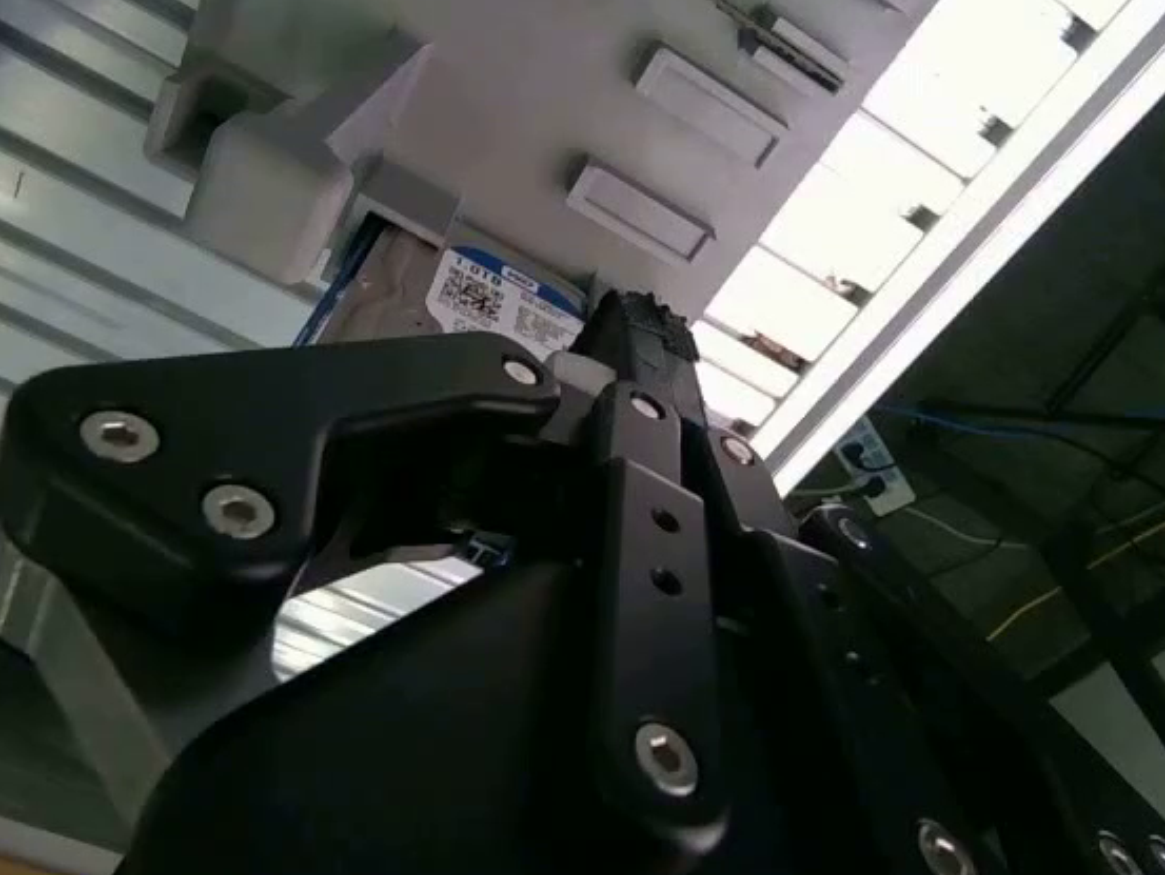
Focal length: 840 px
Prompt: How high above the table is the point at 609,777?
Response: Roughly 0.285 meters

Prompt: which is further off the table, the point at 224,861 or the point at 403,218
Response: The point at 224,861

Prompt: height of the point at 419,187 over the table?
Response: Roughly 0.017 meters

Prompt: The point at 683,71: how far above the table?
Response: Roughly 0.019 meters

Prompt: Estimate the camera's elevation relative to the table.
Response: Roughly 0.320 meters

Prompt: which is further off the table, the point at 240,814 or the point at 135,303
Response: The point at 240,814

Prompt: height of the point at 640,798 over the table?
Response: Roughly 0.286 meters

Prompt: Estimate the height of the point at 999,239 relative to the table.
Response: Roughly 0.000 meters

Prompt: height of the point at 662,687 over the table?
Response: Roughly 0.274 meters

